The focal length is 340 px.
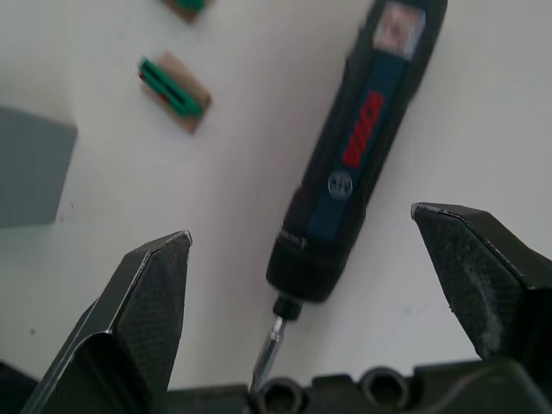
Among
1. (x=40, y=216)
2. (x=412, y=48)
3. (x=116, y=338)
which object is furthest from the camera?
(x=40, y=216)

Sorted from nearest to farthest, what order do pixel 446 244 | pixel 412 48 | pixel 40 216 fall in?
1. pixel 446 244
2. pixel 412 48
3. pixel 40 216

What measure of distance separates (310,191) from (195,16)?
136 mm

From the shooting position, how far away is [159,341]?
75 millimetres

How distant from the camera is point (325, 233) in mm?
163

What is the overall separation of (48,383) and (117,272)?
25 millimetres

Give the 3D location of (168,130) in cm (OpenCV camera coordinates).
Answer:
(-6.8, -4.7, 20.8)

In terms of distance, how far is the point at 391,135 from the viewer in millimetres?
163

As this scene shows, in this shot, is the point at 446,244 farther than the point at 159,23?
No

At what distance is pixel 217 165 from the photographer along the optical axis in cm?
20.7

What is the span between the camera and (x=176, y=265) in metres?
0.093

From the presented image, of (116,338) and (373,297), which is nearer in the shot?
(116,338)

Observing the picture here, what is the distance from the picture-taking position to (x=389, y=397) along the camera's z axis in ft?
0.200

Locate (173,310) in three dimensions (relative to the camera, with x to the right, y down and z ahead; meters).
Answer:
(-0.027, 0.027, 0.087)

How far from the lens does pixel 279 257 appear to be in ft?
0.563

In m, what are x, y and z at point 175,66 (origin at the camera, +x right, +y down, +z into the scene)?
(-0.064, -0.087, 0.208)

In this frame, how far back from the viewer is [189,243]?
10.6 cm

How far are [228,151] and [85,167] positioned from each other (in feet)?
0.328

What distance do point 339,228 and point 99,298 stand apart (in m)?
0.115

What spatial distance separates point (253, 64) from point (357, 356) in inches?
7.37

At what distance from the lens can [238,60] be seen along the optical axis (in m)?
0.200

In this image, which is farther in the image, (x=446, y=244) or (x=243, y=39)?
(x=243, y=39)

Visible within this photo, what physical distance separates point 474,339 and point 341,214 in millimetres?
91
